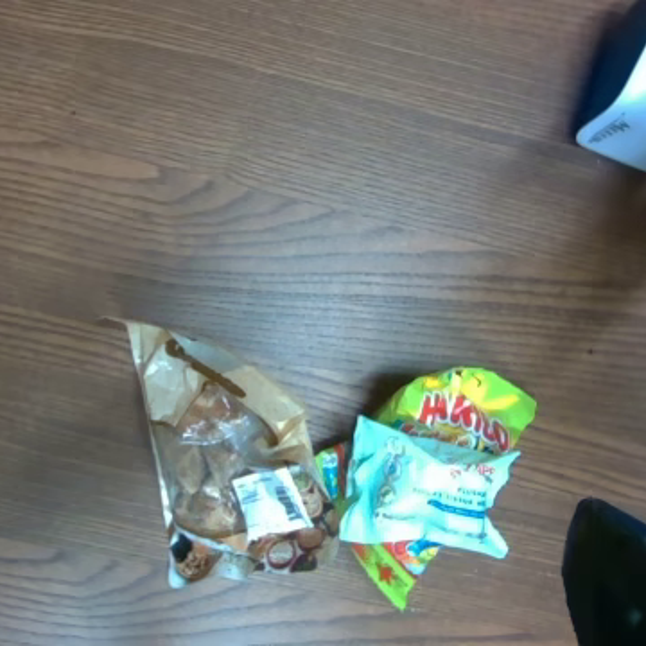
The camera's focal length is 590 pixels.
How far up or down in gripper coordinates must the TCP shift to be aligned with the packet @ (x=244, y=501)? 20.6cm down
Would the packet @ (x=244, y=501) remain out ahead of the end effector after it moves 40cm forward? nope
